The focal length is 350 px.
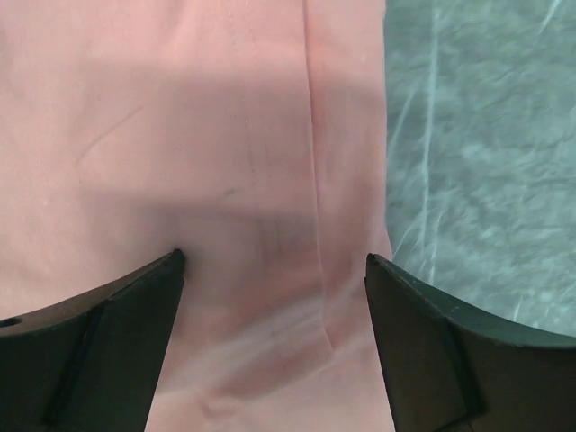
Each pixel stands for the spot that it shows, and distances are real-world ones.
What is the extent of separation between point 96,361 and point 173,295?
0.180ft

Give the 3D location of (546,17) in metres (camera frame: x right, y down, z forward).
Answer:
(0.131, -0.101, 0.176)

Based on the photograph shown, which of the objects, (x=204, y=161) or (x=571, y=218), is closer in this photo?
(x=204, y=161)

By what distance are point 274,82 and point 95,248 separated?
3.95 inches

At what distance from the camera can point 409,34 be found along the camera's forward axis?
159 mm

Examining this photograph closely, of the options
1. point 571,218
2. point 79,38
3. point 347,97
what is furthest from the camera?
point 571,218

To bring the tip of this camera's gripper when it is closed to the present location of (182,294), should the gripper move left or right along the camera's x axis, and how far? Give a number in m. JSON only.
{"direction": "left", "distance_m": 0.040}

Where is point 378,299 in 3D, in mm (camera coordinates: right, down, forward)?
(33, 29, 128)

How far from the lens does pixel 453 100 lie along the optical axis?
17.2cm

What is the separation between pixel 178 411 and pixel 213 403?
16 millimetres

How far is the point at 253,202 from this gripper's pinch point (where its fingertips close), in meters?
0.027

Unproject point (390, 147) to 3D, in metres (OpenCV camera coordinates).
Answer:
(0.050, -0.034, 0.169)

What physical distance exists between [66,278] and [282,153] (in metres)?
0.103

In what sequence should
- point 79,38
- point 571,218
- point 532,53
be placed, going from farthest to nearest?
point 571,218
point 532,53
point 79,38

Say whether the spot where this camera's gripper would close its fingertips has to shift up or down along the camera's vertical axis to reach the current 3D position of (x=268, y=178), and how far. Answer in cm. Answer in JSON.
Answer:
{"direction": "up", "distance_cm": 3.5}

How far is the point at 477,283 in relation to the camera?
0.202 m

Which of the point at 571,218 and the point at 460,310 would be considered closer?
the point at 460,310

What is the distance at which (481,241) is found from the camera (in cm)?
19.6

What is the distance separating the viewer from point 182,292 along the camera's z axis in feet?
0.510

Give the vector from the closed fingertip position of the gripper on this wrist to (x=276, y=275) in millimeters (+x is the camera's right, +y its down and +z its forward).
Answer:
(1, 9, 14)

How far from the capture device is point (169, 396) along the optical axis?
0.162 metres

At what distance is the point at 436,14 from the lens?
0.161 m

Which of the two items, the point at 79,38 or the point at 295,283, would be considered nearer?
the point at 79,38

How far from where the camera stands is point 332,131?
0.156 m

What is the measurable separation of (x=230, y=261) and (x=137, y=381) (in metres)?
0.063

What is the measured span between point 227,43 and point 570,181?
0.675ft

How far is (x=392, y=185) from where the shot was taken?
0.569 ft
